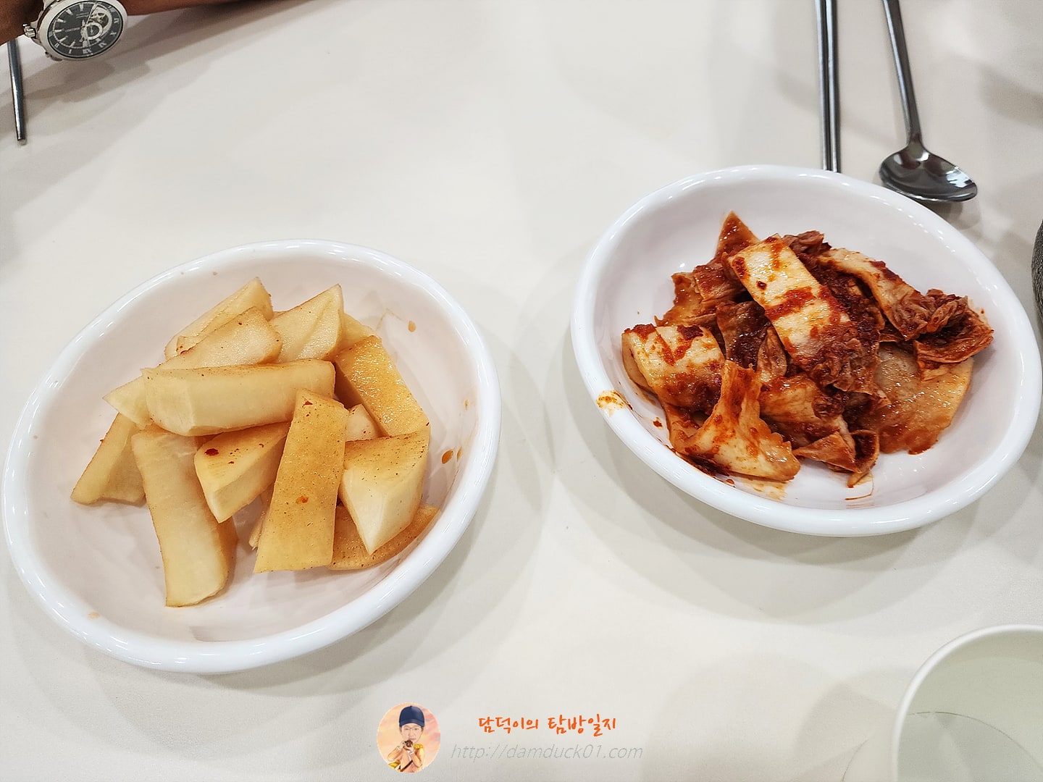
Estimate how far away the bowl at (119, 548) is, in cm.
24.3
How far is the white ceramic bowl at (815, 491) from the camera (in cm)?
25.8
